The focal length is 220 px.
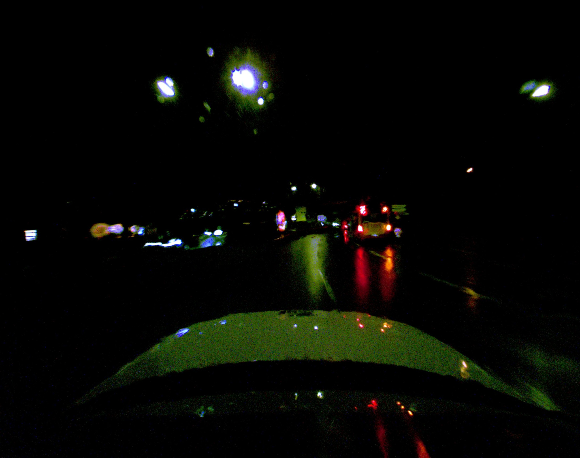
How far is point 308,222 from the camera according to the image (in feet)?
151

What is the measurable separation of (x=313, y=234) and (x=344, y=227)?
1345cm

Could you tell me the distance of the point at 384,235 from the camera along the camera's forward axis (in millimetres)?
17869

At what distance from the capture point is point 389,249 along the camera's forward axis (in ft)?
58.2

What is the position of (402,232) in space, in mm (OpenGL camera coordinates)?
(10698, -430, -21436)

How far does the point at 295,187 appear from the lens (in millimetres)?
45732

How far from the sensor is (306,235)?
4607 cm

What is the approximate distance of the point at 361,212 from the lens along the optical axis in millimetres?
18176

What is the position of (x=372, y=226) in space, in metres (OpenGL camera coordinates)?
(6.54, 0.13, -18.03)

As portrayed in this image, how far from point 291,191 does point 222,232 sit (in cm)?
2097

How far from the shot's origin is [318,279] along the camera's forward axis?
6207mm

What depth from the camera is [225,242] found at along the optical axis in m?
19.9

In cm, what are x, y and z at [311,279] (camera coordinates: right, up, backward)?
(50, -147, -626)

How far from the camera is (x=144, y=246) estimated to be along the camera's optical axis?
1946 cm

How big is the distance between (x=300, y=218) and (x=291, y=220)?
2064mm
